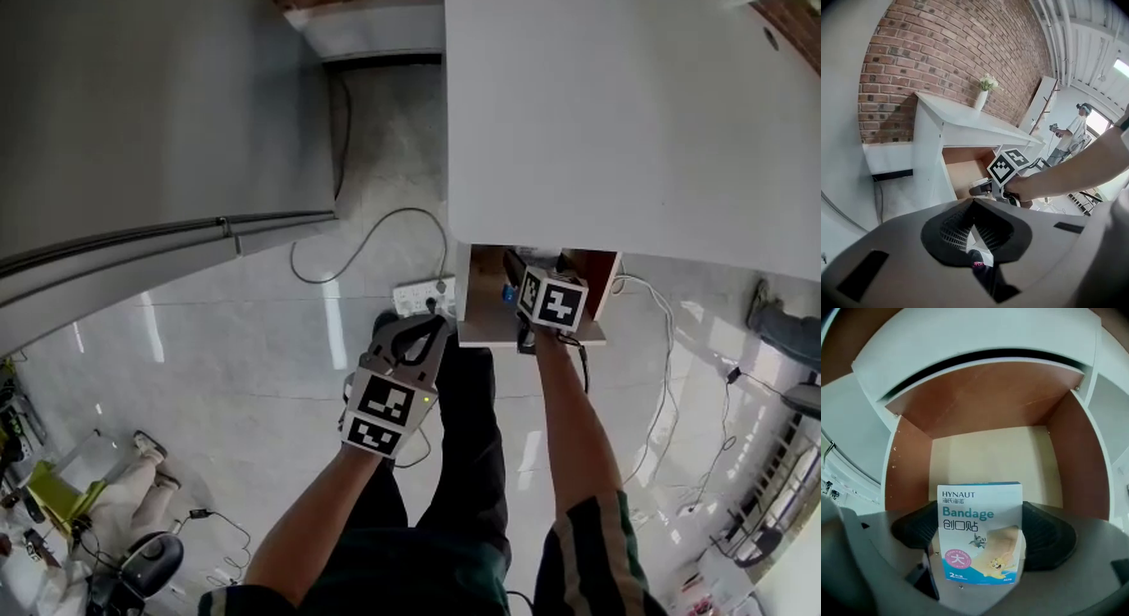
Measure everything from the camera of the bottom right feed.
[request] Along the viewing direction, how far away is the open drawer seen at (x=996, y=458)?
[reply] About 157mm
[request] Quick one: the spot at (x=924, y=417) or the bandage box seen at (x=980, y=516), which is farther out from the camera?
[reply] The spot at (x=924, y=417)
[request] how far the spot at (x=924, y=417) from the open drawer seen at (x=996, y=458)
[reply] About 143mm
[request] Along the viewing direction, how far away is the spot at (x=921, y=411)?
[reply] About 124mm
[request] Estimate the depth separation of the spot at (x=1019, y=457) relative to the spot at (x=949, y=522).
[reply] About 76mm
